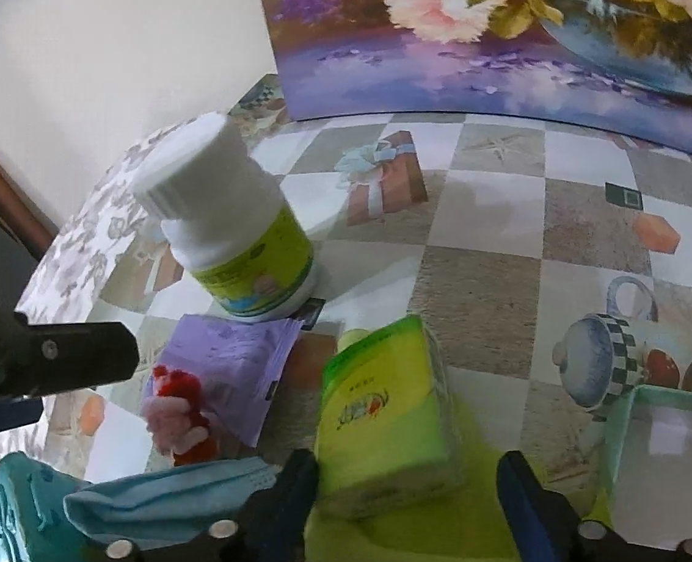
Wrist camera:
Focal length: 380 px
1. Does pixel 294,540 or pixel 496,388 sit farther from the camera?
The more distant is pixel 496,388.
2. Depth estimate for pixel 286,223, please.
It's about 17.2 centimetres away.
3. If you stretched a string from pixel 496,388 straight to pixel 244,209, how long would it be?
It comes to 12.9 centimetres.
4. camera to pixel 353,83 distance pls
29.9 centimetres from the camera.
5. What's the as-the-crow-flies distance from pixel 294,540 to pixel 353,83?
About 32.6 centimetres apart.
6. Please estimate how far pixel 286,223 lies from pixel 150,157.
Around 7.3 centimetres.
7. What's the camera's distance to pixel 244,209?
Pixel 244,209 sits about 15.1 centimetres away.
8. Figure out whether pixel 150,157 or pixel 142,274 is nearer the camera.
Pixel 150,157 is the nearer one.
